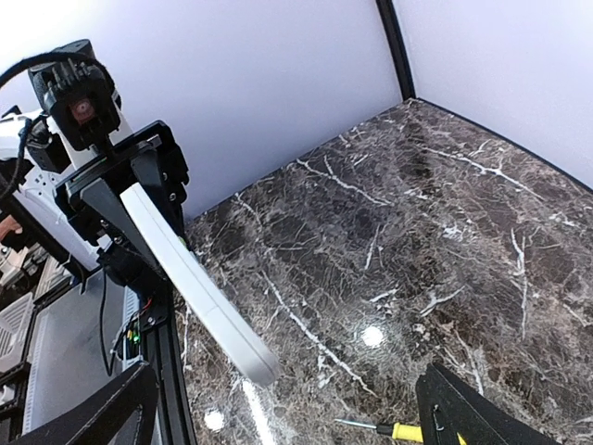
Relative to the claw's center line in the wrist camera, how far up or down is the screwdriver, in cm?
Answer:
22.2cm down
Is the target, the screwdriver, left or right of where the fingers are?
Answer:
right
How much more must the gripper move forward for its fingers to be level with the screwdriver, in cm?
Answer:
8.7cm
